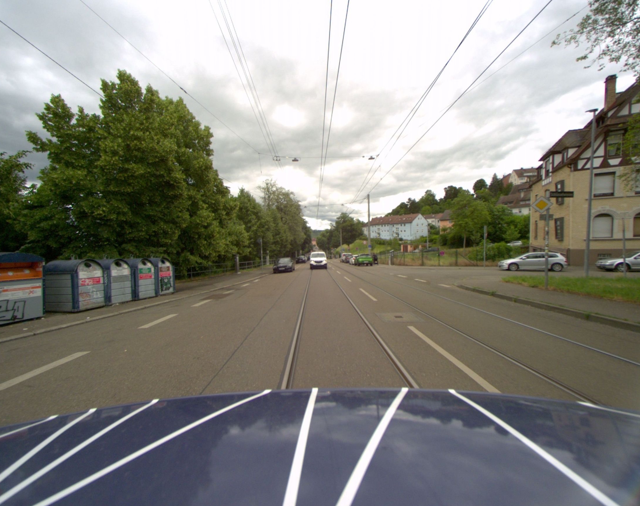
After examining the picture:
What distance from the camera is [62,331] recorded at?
694 cm

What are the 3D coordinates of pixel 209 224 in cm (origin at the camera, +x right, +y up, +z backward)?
(-813, 207, -1930)

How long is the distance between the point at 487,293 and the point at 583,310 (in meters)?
3.02

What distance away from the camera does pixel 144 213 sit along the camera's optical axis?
14.0 metres

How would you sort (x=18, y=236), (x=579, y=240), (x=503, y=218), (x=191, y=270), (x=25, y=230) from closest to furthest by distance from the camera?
(x=25, y=230) < (x=18, y=236) < (x=191, y=270) < (x=579, y=240) < (x=503, y=218)

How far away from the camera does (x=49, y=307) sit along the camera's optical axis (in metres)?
8.28

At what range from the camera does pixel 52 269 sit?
27.8 ft

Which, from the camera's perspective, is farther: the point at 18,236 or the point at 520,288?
the point at 18,236

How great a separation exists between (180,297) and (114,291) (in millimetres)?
2689

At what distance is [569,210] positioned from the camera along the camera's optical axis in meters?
22.4

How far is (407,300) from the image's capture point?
956 cm

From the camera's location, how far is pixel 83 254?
1245cm

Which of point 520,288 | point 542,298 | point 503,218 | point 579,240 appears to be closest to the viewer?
point 542,298

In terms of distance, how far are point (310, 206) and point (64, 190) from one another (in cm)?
3205

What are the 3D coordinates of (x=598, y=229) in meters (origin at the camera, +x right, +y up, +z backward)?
(21.90, 1.86, -21.33)

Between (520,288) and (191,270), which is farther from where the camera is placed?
(191,270)

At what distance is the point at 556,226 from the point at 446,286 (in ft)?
64.1

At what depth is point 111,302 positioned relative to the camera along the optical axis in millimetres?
9353

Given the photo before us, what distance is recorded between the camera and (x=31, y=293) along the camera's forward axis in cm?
732

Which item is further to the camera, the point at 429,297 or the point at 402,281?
the point at 402,281

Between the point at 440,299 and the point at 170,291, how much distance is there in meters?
11.4

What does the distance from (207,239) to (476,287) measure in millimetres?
16179

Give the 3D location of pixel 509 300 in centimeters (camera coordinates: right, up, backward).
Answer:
(577, -146, -822)
